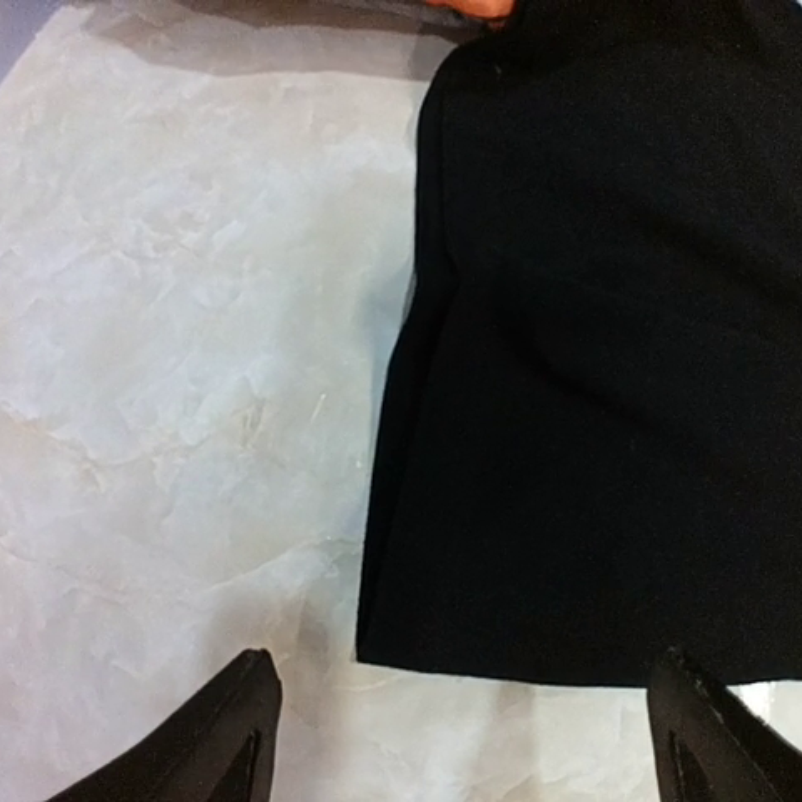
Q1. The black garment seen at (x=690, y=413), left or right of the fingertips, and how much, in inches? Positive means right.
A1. +3.0

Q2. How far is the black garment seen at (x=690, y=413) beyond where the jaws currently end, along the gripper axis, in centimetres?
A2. 10.0

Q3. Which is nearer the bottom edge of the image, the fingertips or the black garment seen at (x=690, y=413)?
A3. the fingertips

